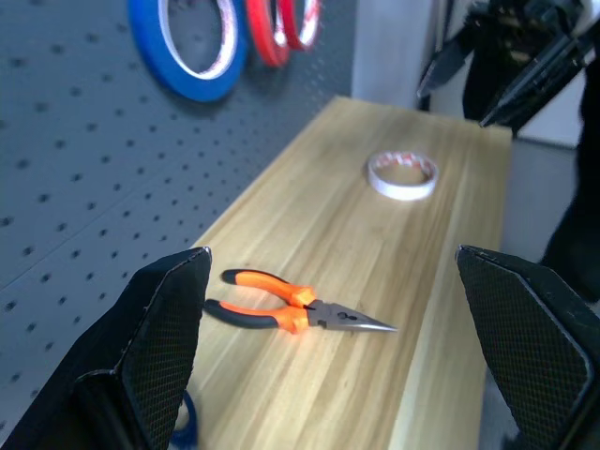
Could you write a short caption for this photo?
A robot's gripper reaches over a wooden workbench beside a pegboard hung with rolls of tape.
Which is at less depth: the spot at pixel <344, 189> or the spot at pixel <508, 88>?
the spot at pixel <508, 88>
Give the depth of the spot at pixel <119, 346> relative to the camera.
60 mm
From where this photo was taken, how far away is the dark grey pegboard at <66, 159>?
232 mm
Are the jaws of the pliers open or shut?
Shut
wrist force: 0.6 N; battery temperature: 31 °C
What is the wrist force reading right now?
0.6 N
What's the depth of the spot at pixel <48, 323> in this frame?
256 mm
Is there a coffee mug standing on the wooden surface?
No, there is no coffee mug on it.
